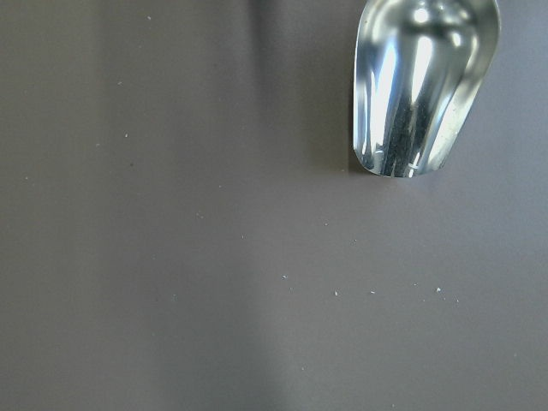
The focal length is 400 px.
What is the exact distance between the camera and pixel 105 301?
0.319m

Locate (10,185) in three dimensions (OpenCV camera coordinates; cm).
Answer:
(-21.3, -1.5, 31.9)

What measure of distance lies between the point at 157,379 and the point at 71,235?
135 millimetres

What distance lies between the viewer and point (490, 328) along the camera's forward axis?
313 millimetres

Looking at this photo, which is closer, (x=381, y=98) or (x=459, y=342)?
(x=381, y=98)

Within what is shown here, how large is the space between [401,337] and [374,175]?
0.131 metres

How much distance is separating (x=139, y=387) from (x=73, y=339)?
0.066 metres

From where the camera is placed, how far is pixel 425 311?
12.35 inches

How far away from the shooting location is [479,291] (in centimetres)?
31.3

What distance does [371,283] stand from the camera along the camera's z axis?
31.4cm

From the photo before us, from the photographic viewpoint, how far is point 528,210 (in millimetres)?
311

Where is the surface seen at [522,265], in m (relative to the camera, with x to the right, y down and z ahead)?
(0.195, 0.049, 0.312)

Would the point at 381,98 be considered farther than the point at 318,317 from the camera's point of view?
No

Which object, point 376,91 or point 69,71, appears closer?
point 376,91

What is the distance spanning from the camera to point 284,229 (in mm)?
315

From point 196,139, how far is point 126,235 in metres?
0.095

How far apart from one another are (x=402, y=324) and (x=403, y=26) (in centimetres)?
22.6

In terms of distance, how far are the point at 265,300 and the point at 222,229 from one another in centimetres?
6.6

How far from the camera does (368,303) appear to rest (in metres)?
0.315

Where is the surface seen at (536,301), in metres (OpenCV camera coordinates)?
(0.207, 0.077, 0.312)

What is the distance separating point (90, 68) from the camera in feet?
1.039
